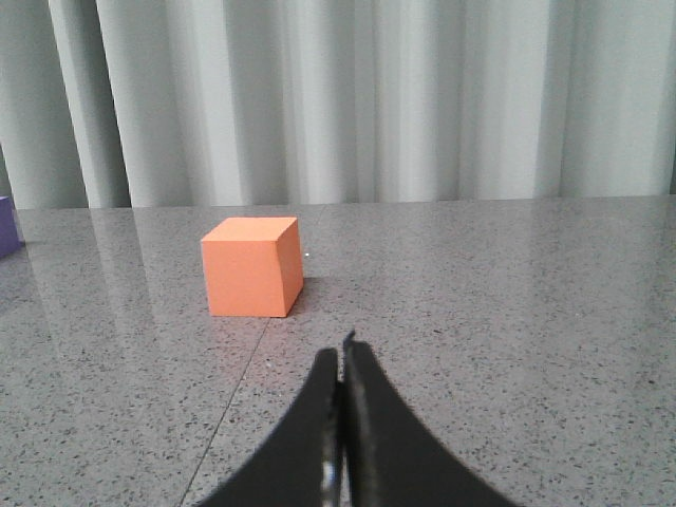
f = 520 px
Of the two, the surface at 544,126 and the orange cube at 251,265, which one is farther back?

The surface at 544,126

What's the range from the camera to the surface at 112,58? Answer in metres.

Roughly 0.672 m

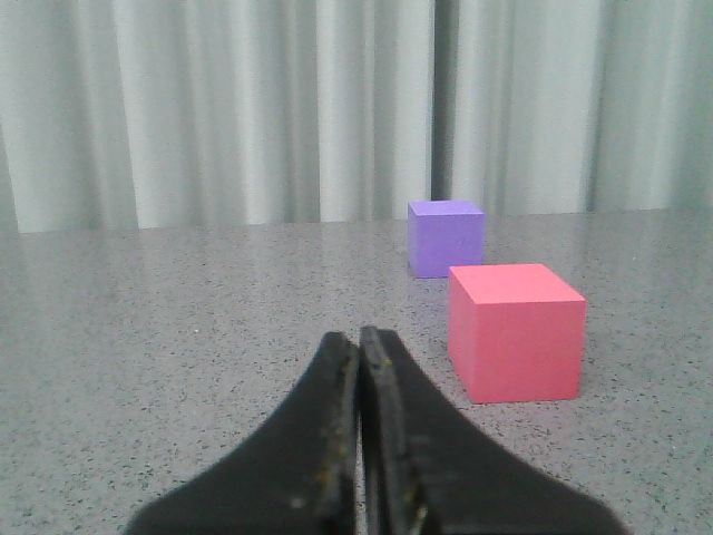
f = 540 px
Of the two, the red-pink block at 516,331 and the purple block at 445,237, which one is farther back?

The purple block

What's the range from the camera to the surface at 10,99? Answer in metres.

Roughly 0.650 m

